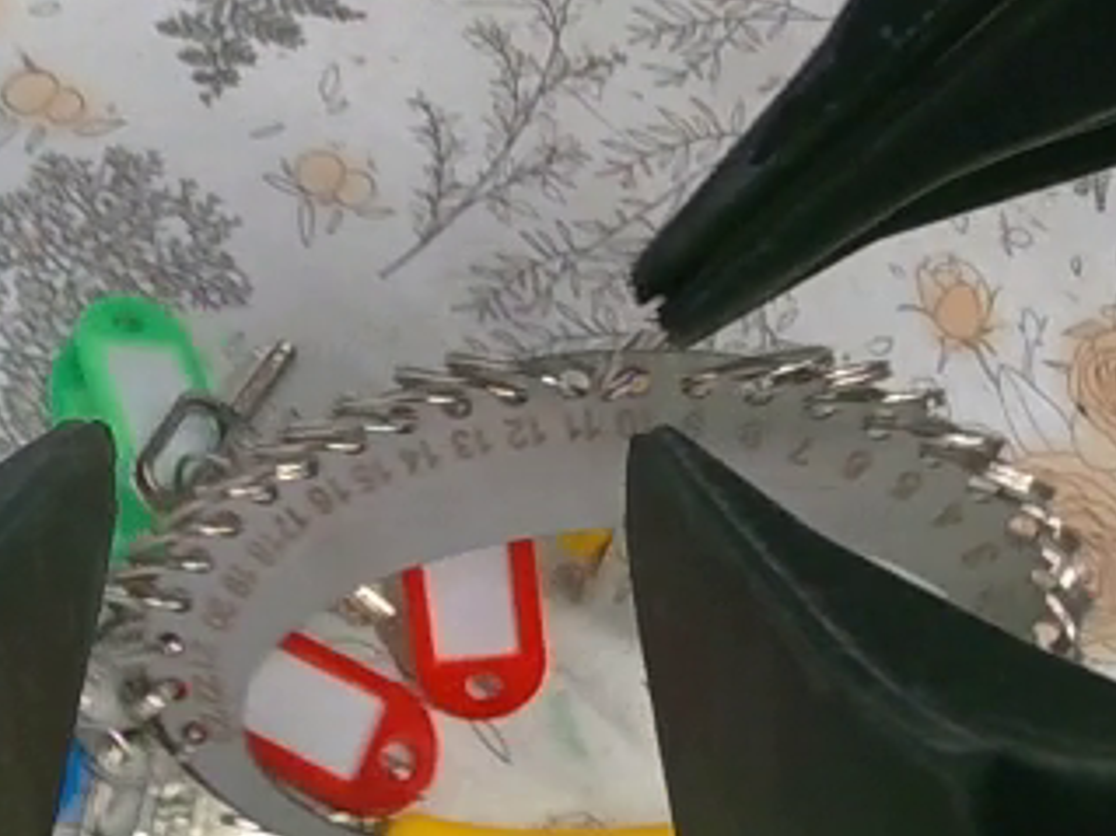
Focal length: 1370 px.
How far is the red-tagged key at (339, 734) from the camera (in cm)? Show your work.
True size ≈ 2.2 cm
Edge pixels: (309, 795), (372, 670)
Size in pixels = √((372 - 309)² + (795 - 670)²) = 140 px
Distance from the camera = focal length · true size / size in pixels = 1370 · 2.2 / 140 = 21.5 cm
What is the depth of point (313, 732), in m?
0.216
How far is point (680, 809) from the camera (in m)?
0.127
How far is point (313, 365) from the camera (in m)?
0.254
